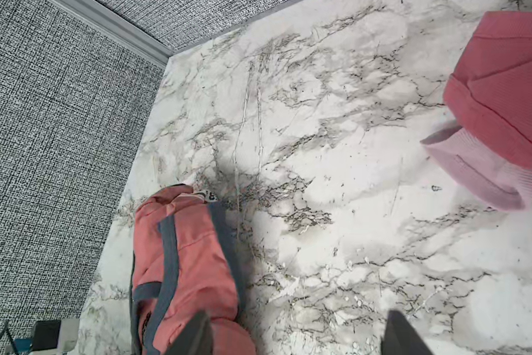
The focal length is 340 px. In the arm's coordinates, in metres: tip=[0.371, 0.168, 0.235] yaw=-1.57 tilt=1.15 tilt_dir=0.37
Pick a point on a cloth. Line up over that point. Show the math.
Cloth: pixel (186, 280)
Spot straight below the gripper: (491, 347)
Gap right in the image ~ -0.269 m
Gap up in the image ~ 0.064 m
Image right, in the arm's axes = (cos(yaw), sin(yaw)) = (cos(-1.57), sin(-1.57)) = (0.001, -1.000)
Image up, in the arm's axes = (-sin(yaw), cos(yaw)) = (1.000, 0.001)
Move = gap right * image right + gap up * image up = -0.269 * (0.001, -1.000) + 0.064 * (1.000, 0.001) = (0.064, 0.269) m
Goal = tip + move = (0.371, 0.168) + (0.064, 0.269) = (0.435, 0.437) m
Length of the move = sqrt(0.064**2 + 0.269**2) = 0.277 m
Lined up to begin with (within 0.02 m)? 0.277 >= 0.02, so no
